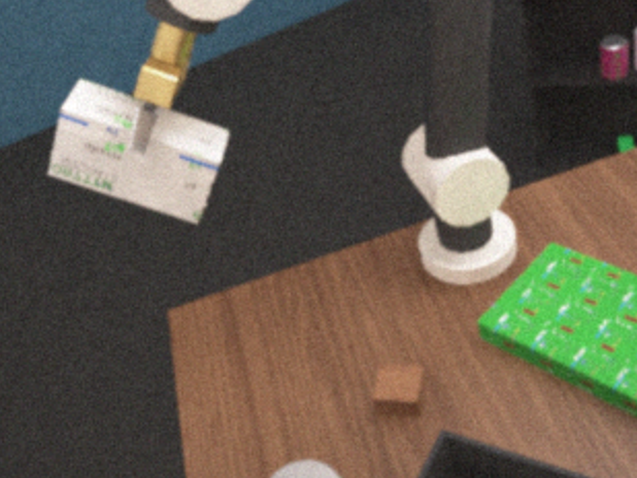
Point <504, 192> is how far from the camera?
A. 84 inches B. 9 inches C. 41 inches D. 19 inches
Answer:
C
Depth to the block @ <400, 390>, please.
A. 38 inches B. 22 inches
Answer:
A
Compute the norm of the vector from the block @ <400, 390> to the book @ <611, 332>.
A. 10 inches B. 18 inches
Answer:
A
